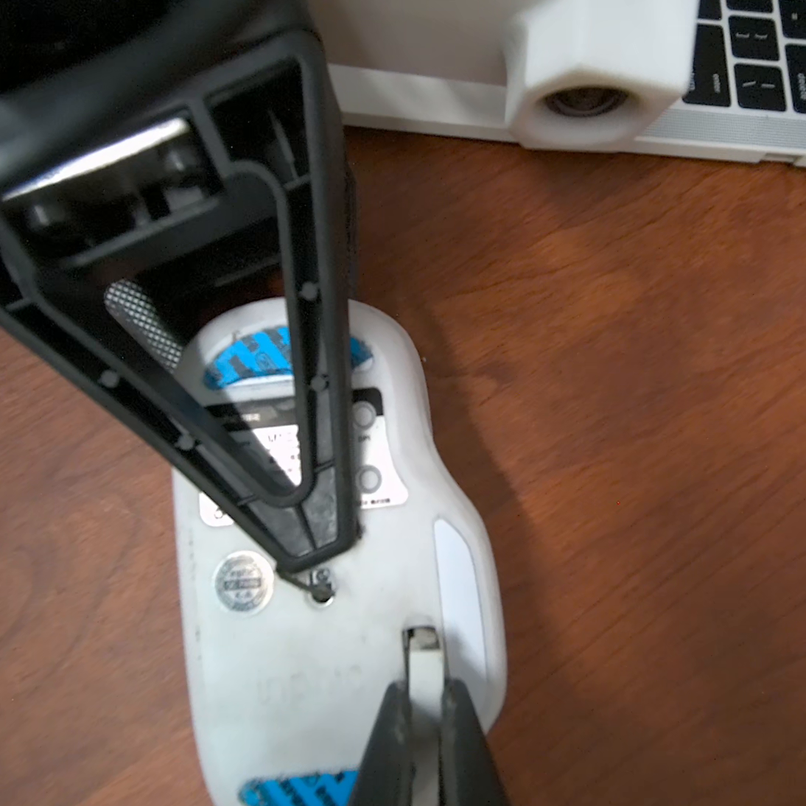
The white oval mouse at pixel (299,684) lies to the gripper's left.
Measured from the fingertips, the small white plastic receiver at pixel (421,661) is 1 centimetre away.
